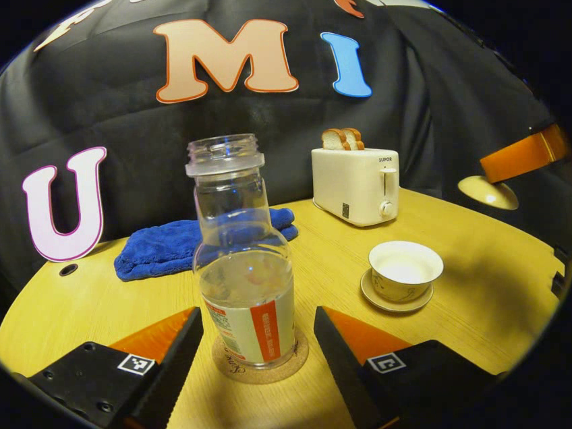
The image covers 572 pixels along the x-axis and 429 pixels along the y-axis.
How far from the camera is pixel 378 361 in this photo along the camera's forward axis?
6.6cm

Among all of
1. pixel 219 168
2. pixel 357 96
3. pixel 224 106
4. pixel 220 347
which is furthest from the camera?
pixel 357 96

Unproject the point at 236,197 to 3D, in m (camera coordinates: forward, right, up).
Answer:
(0.093, -0.022, 0.008)

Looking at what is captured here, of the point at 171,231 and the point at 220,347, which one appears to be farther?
the point at 171,231

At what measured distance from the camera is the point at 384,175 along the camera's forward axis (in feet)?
1.17

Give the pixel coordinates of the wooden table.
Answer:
(461, 226)

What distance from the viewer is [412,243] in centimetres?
22.4

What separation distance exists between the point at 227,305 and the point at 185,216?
0.46 metres

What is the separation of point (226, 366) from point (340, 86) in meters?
0.70

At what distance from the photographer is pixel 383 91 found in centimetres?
54.4

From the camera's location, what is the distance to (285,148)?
0.53 m

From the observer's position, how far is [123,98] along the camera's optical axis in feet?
1.01

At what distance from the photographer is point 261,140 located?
0.50 meters

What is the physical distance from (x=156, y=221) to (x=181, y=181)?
0.13 meters

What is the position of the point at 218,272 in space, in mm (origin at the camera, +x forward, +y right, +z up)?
(97, -32, -32)

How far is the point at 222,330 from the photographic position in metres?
0.11

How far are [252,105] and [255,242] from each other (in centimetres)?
48.1

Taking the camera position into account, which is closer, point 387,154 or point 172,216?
point 387,154
